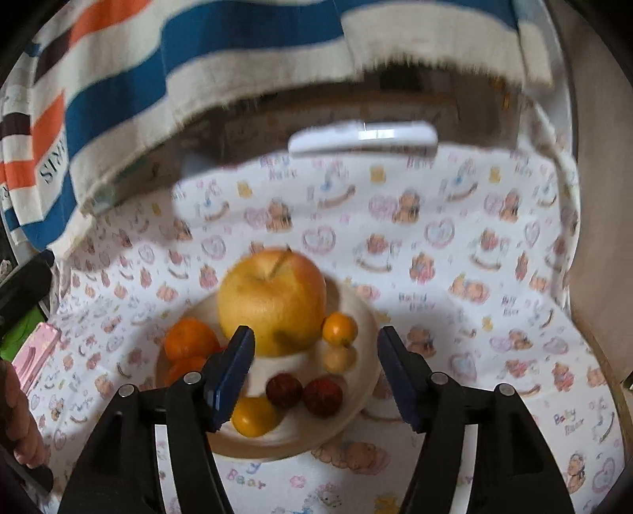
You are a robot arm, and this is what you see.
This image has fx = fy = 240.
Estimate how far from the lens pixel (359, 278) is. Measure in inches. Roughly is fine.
about 11 in
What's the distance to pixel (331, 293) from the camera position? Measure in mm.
about 230 mm
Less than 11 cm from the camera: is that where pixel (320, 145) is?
no
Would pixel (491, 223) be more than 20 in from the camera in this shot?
no
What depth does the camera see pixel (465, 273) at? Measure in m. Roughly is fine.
about 0.23 m
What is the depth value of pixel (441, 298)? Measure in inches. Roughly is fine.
about 9 in
